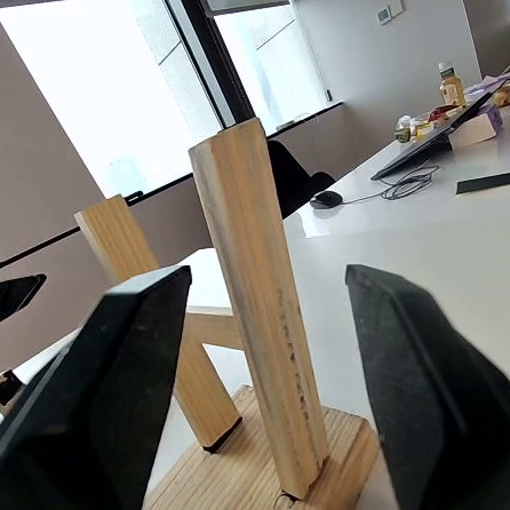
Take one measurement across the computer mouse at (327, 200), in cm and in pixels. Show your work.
Physical span: about 7.9 cm
Edge pixels: (312, 200), (342, 200)
Span in pixels = 342 - 312 = 30 px
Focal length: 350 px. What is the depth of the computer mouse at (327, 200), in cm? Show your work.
Depth = focal length * physical span / span in pixels = 350 * 7.9 / 30 = 92.2 cm
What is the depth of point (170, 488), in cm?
26.2
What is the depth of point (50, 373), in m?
0.062
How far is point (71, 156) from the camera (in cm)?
146.8
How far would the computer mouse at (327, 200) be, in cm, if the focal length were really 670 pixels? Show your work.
Depth = focal length * physical span / span in pixels = 670 * 7.9 / 30 = 176.4 cm
